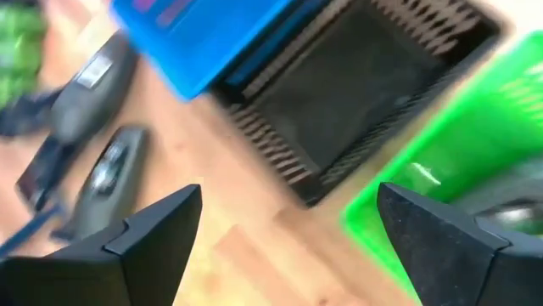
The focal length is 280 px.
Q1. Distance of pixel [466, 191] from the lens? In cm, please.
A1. Somewhere near 19.6 centimeters.

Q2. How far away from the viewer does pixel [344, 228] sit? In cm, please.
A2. It's about 21.9 centimeters away.

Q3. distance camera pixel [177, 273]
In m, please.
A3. Maybe 0.085 meters.

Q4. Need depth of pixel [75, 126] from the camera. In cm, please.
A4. Depth: 25.0 centimeters.

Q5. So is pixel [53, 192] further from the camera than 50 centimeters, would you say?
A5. no

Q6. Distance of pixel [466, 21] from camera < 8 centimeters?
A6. no

